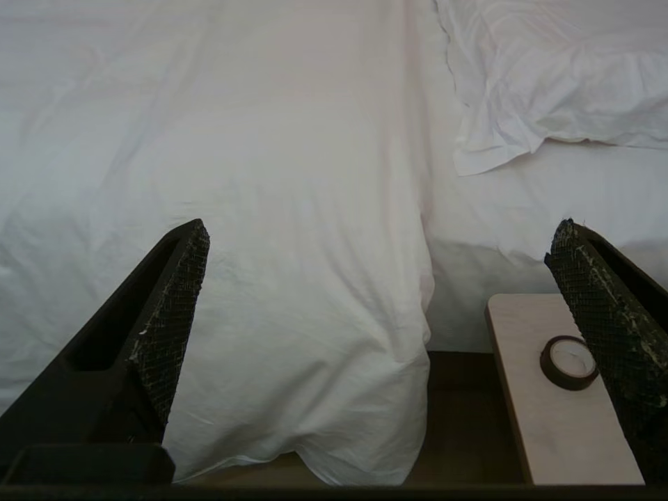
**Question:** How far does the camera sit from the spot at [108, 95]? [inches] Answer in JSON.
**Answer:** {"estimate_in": 26.1}

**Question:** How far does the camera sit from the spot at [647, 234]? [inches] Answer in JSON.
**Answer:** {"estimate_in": 20.4}

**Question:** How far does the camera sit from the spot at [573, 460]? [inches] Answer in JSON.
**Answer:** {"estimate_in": 15.5}

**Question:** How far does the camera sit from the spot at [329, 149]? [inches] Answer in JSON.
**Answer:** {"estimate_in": 19.7}

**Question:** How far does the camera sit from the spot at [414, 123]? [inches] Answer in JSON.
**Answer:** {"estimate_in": 21.9}

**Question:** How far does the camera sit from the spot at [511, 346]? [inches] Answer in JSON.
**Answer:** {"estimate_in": 18.8}

